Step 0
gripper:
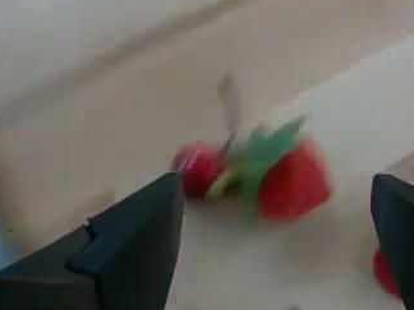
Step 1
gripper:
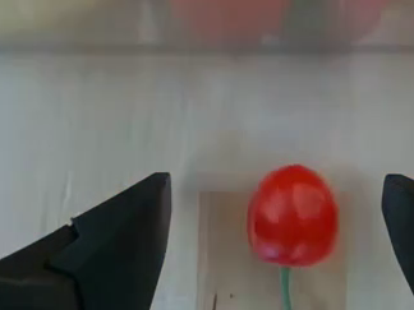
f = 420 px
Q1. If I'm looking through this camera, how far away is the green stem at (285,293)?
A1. Looks like 0.119 metres.

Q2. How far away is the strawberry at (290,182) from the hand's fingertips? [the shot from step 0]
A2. Approximately 0.033 metres.

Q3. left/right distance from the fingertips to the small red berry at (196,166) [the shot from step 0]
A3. It comes to 0.026 metres left.

